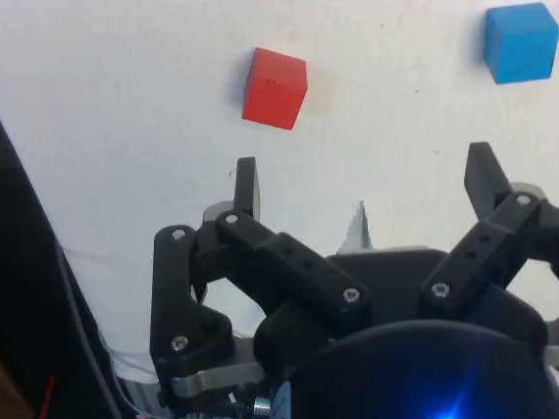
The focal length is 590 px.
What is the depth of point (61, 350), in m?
1.837
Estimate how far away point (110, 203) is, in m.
0.701
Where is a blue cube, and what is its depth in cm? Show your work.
Position in the image: (521, 31)
Endpoints: (484, 47), (557, 39)
Apparent span = √((557 - 484)² + (47 - 39)²) = 73 px
Physical span ≈ 6.3 cm
Depth = focal length × physical span / apparent span = 590 × 6.3 / 73 = 50.9 cm
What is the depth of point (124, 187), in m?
0.684
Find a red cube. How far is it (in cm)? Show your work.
Position in the image: (275, 92)
Endpoints: (267, 123), (284, 55)
Apparent span = √((284 - 267)² + (123 - 55)²) = 70 px
Physical span ≈ 6.7 cm
Depth = focal length × physical span / apparent span = 590 × 6.7 / 70 = 56.5 cm
